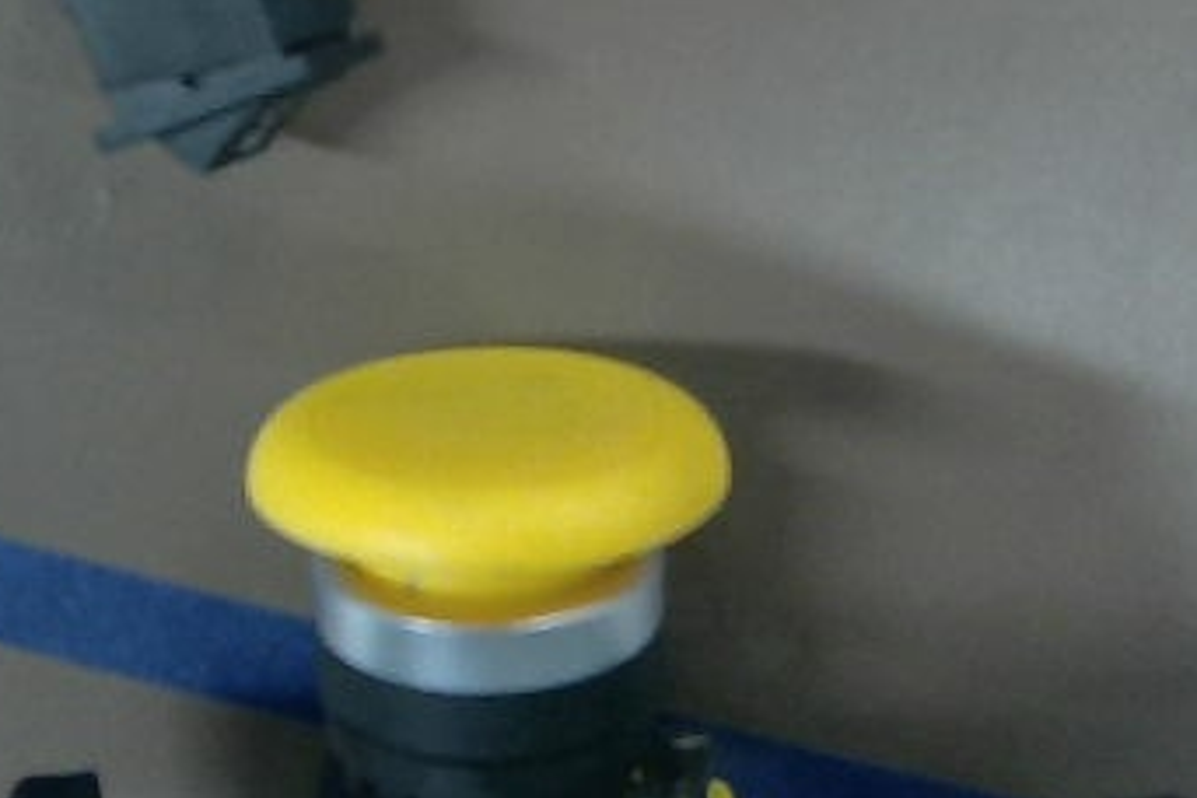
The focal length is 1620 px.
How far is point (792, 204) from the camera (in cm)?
15.2
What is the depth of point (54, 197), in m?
0.148
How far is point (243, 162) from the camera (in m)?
0.149
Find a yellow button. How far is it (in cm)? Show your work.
Position in the image: (495, 477)
Edges: (254, 497), (725, 460)
Apparent size = √((725 - 254)² + (497 - 460)²) = 472 px
Physical size ≈ 3.8 cm
Depth = focal length · physical size / apparent size = 1620 · 3.8 / 472 = 13.0 cm
